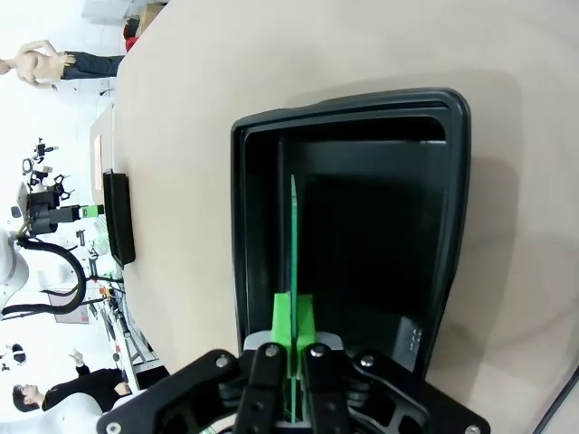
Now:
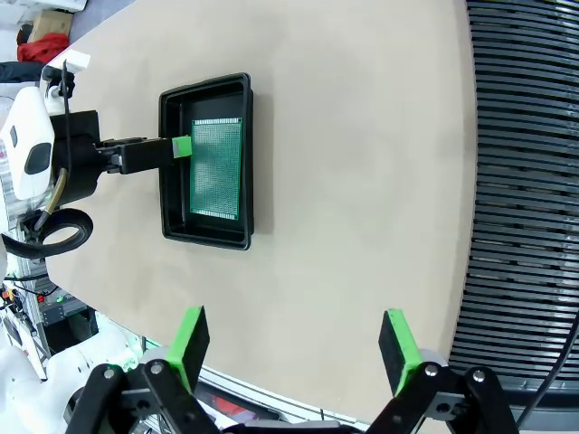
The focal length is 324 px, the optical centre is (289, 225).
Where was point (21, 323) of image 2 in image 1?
[115, 320]
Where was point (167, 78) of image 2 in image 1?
[254, 85]
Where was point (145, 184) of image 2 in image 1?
[223, 270]
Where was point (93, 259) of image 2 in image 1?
[166, 325]
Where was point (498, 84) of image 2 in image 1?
out of view
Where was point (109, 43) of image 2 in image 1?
[175, 30]
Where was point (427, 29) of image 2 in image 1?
out of view
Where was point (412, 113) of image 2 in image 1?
out of view
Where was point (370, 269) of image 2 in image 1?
out of view
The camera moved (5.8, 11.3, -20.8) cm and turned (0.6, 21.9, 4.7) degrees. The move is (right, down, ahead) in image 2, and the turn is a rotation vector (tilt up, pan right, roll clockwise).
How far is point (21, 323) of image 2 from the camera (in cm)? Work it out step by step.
Same point in image 1: (115, 320)
Lens distortion: too large to triangulate
Estimated depth ~ 141.4 cm
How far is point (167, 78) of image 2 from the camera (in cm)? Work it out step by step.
Same point in image 1: (254, 85)
Lens distortion: too large to triangulate
Estimated depth ~ 40.0 cm
